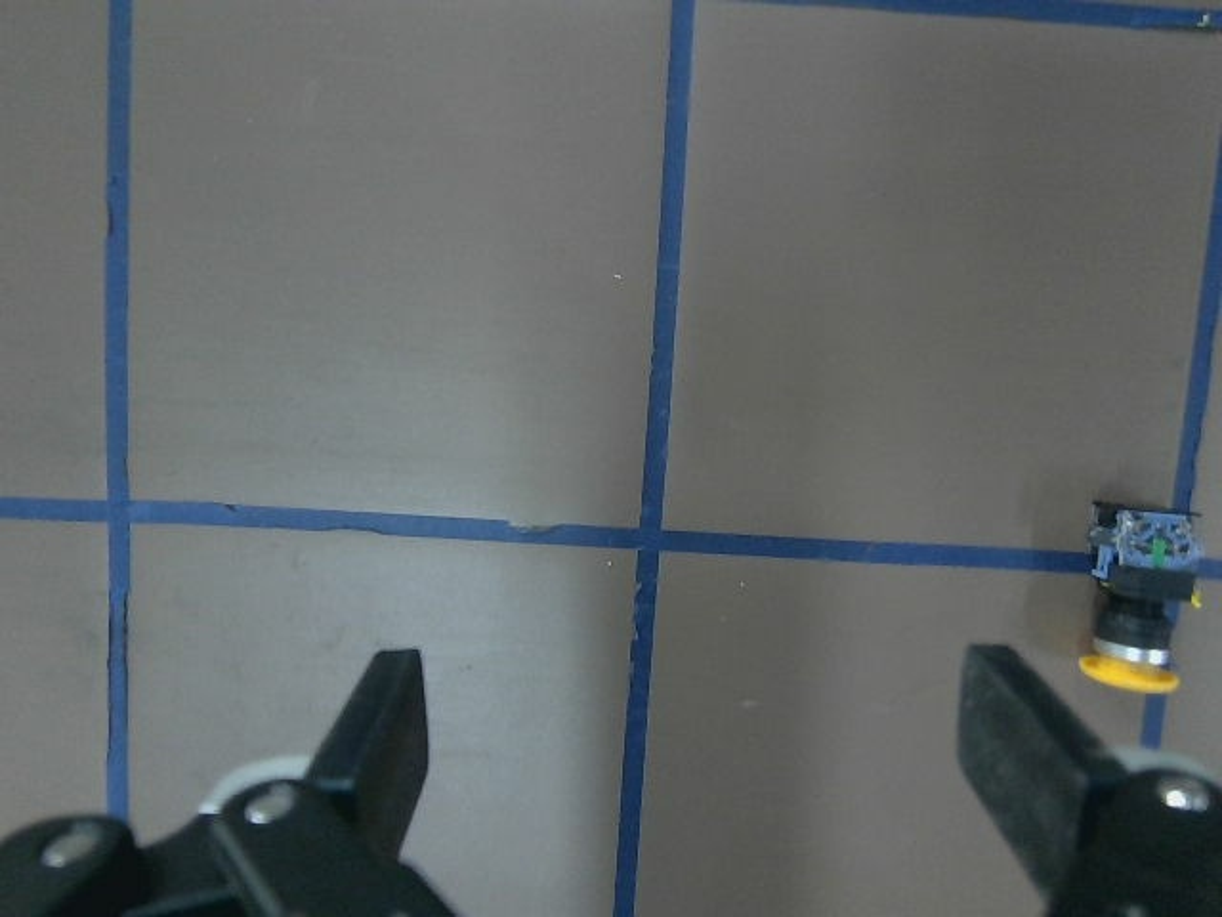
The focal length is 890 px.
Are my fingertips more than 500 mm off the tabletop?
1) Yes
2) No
2
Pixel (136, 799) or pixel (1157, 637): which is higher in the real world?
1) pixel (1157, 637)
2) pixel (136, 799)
1
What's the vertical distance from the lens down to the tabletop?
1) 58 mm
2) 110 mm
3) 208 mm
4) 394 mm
4
